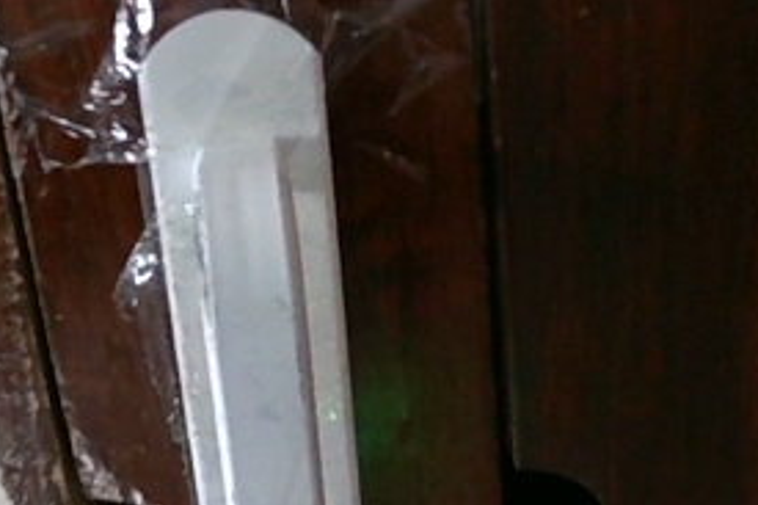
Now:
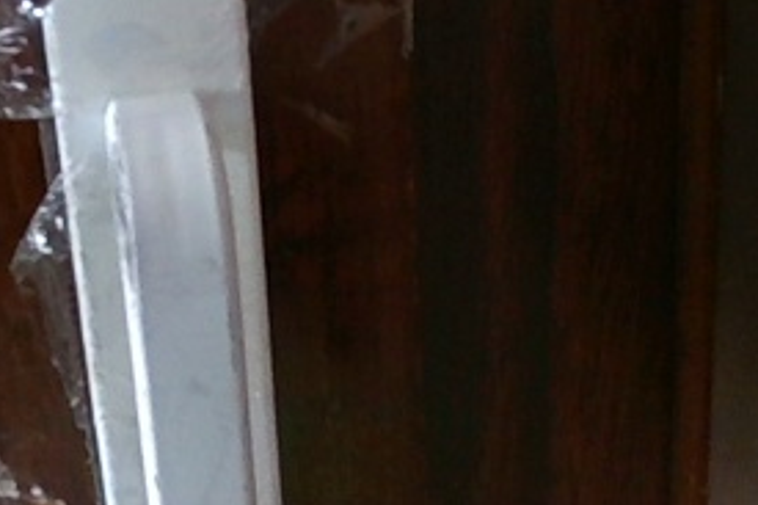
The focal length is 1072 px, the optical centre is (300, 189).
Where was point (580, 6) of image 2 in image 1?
out of view
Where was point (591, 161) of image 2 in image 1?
out of view
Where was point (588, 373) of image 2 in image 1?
out of view
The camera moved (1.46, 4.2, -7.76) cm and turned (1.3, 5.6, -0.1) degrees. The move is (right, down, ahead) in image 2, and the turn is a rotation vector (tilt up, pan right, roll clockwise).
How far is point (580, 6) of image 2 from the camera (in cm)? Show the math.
Same point in image 1: out of view, so can't triangulate
Depth by eye ≈ 27.2 cm
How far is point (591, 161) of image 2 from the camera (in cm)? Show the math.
Same point in image 1: out of view, so can't triangulate
Depth by eye ≈ 28.6 cm
